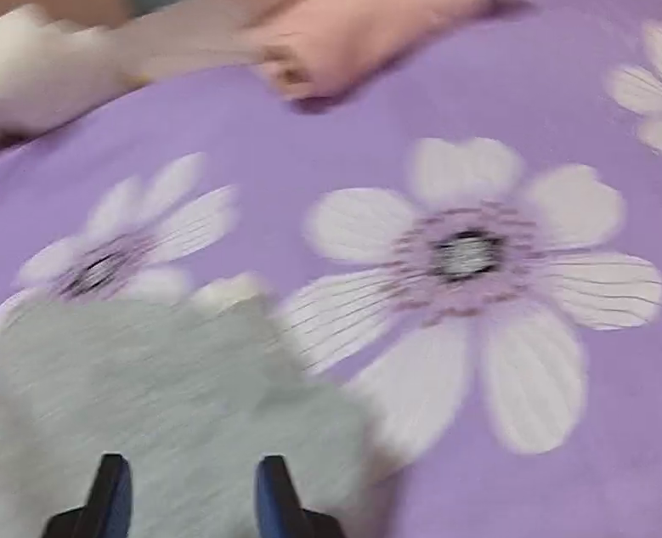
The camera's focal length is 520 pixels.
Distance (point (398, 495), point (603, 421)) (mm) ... 98
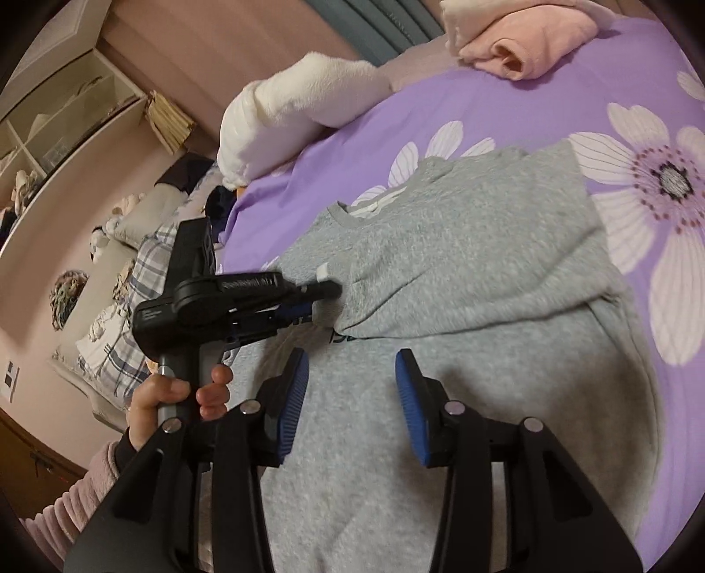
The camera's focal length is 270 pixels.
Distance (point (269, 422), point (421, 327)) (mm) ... 128
